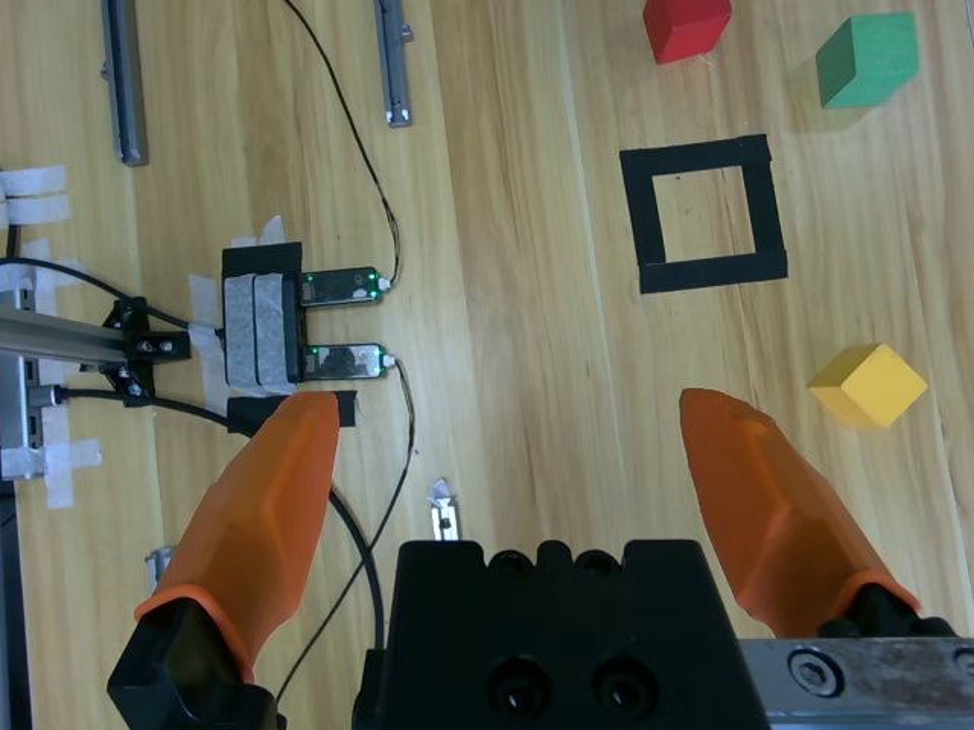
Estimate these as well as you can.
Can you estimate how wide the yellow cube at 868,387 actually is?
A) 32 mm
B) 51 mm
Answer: B
